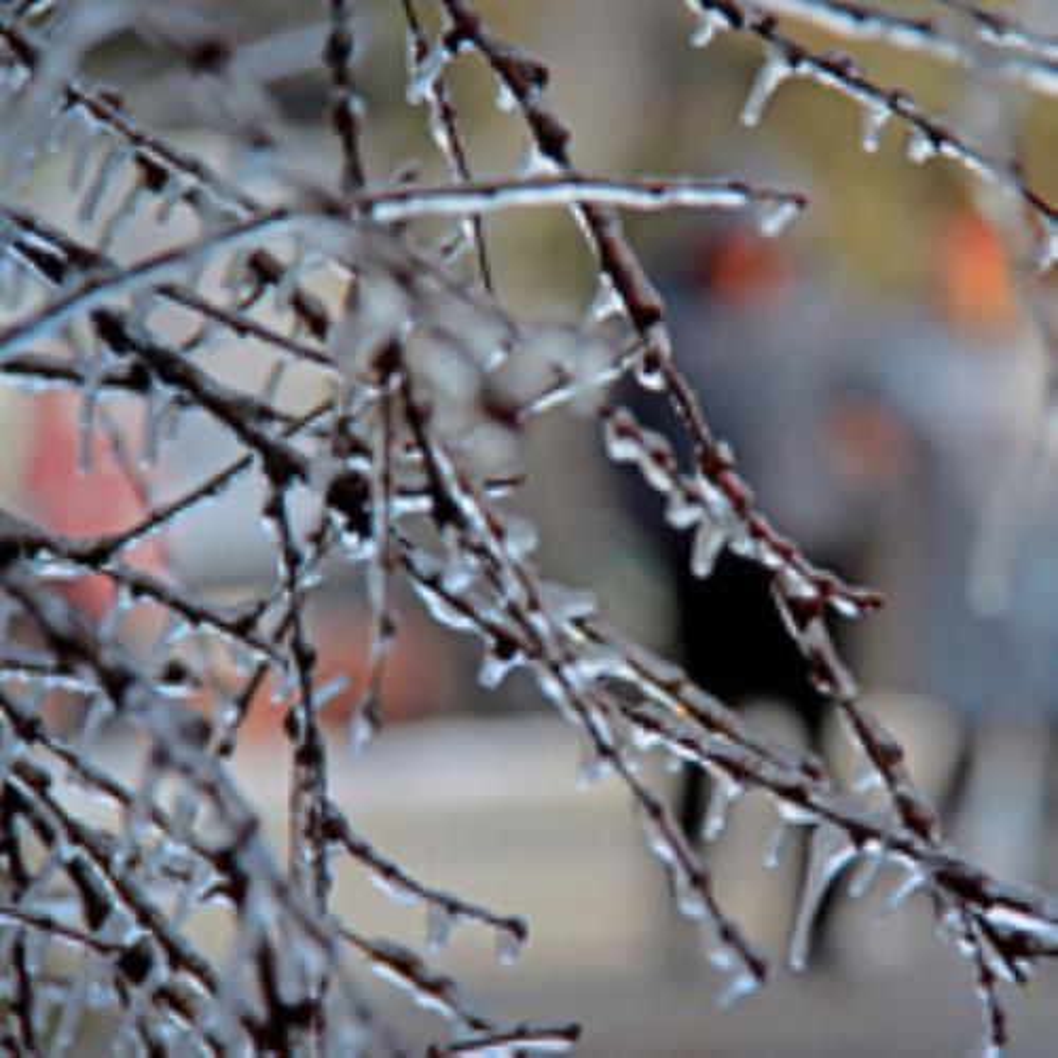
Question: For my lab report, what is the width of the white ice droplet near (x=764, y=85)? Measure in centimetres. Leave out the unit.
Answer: 0.4

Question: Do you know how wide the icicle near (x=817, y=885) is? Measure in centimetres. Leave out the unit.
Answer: 0.5

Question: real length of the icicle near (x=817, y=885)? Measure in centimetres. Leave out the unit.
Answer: 2.8

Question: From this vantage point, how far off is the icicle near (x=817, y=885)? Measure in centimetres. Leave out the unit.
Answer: 65.9

